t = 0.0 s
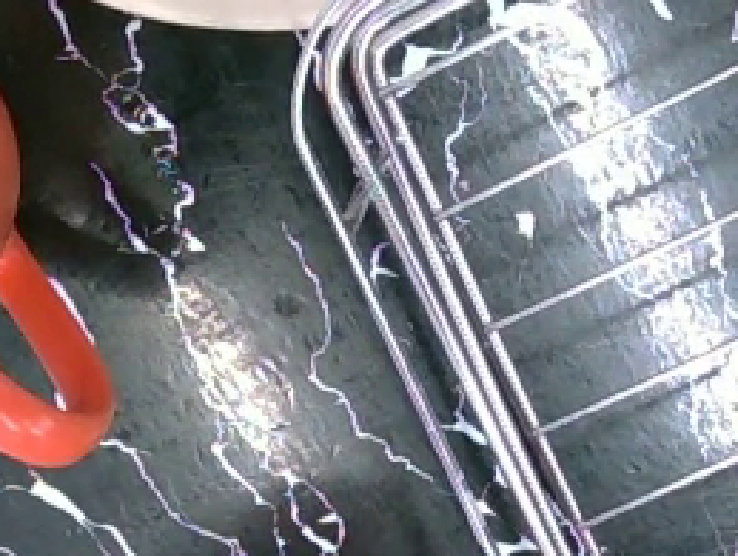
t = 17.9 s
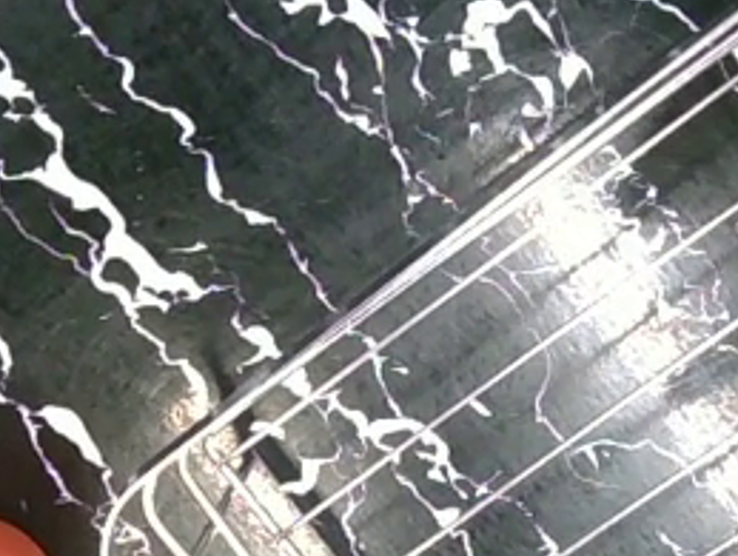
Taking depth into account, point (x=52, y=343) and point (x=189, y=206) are 2.5 in apart.
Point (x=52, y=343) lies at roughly 14.0 in from the camera.
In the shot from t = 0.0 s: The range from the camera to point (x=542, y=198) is 11.3 in.
